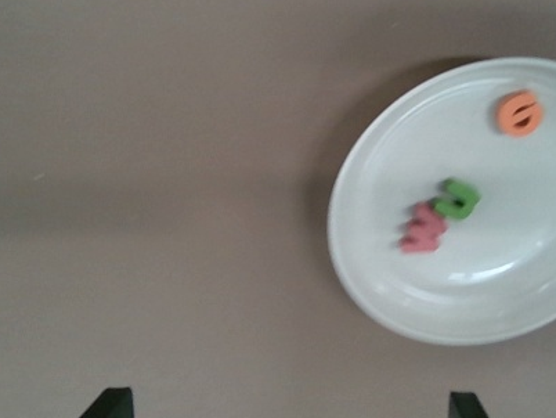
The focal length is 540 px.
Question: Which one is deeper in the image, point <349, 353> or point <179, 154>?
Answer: point <349, 353>

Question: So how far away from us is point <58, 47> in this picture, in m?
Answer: around 0.301 m

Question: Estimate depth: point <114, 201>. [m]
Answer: around 0.345 m

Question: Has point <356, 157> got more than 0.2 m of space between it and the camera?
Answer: yep

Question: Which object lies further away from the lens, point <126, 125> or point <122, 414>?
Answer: point <126, 125>

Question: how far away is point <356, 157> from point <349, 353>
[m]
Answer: around 0.172 m

